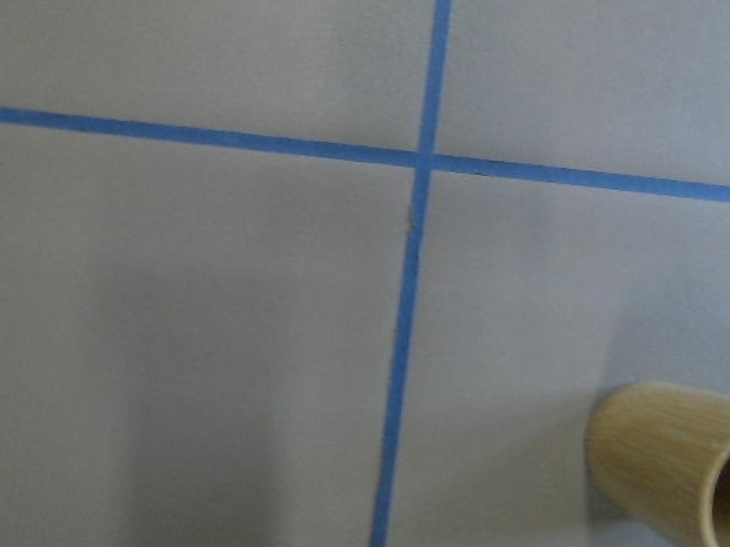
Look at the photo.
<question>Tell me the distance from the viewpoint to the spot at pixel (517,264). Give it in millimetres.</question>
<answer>393</answer>
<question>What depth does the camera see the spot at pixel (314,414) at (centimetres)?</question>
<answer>38.5</answer>
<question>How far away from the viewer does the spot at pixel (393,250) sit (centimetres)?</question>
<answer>39.2</answer>
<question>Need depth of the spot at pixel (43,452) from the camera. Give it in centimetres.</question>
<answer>38.1</answer>
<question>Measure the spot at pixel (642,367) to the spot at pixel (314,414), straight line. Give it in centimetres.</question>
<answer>20.4</answer>
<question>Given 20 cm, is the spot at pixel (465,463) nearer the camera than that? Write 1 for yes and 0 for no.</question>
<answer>0</answer>
